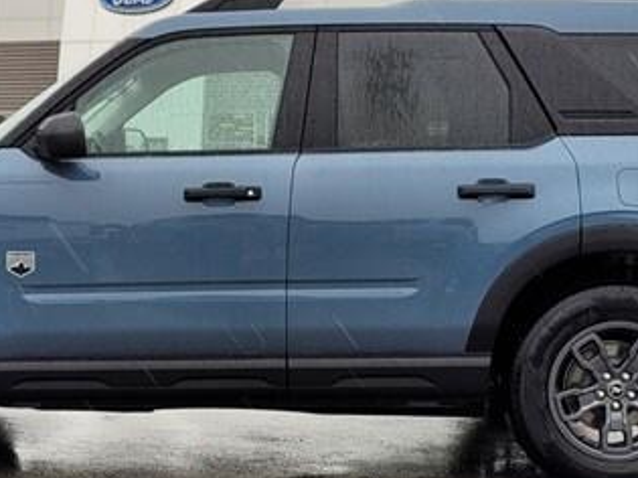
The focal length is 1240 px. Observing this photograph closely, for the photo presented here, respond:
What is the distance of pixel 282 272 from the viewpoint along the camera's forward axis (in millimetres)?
4748

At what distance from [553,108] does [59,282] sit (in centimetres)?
205

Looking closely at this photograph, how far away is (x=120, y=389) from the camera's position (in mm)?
4724

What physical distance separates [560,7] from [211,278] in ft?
5.91

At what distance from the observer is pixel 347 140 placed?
16.0 ft

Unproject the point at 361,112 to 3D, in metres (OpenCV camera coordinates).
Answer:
(0.17, -0.50, 4.92)

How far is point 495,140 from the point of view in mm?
4918

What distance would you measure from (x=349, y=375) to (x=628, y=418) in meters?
1.11

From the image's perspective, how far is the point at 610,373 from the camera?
16.1 feet

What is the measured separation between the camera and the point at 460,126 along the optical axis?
4924 millimetres

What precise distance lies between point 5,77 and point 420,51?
38.9m

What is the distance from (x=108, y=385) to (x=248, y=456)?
1007mm

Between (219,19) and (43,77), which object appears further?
(43,77)

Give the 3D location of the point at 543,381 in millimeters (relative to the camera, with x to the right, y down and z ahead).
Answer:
(866, 552, 4830)

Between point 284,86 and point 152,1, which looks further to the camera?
point 152,1

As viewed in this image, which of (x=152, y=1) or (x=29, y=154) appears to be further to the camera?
(x=152, y=1)

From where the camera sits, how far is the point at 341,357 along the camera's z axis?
188 inches

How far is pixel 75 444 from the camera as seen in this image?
18.7ft

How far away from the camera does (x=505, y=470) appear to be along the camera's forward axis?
17.4 feet

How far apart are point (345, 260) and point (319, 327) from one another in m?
0.28

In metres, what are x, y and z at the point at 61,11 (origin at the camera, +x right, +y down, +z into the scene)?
(-8.65, -7.67, 41.55)
